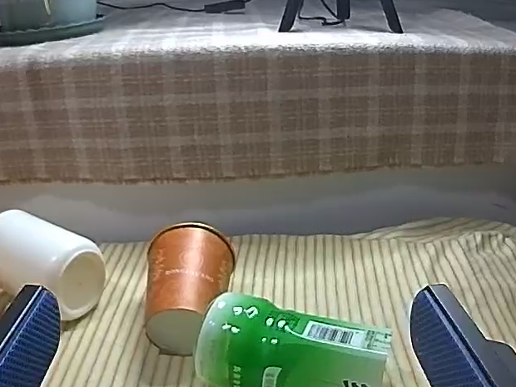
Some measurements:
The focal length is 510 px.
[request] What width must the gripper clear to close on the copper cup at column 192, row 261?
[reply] 5.7 centimeters
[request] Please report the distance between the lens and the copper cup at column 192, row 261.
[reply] 36.8 centimeters
